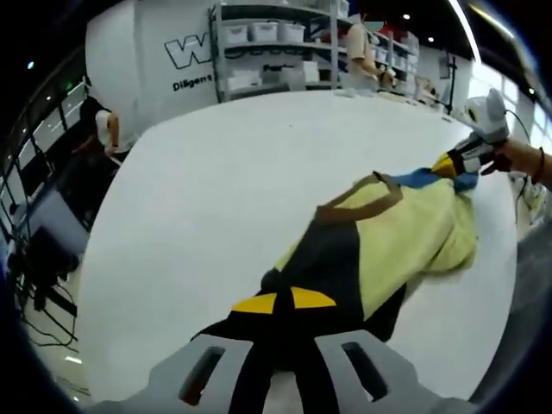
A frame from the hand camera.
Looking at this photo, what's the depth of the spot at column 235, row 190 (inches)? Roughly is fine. 10
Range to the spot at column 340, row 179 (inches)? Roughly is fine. 10
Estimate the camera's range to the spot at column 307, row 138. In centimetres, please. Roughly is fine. 37
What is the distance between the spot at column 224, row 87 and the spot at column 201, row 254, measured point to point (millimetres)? 1952
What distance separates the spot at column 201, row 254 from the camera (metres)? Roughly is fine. 0.18
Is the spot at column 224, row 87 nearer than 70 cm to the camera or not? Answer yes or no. No.
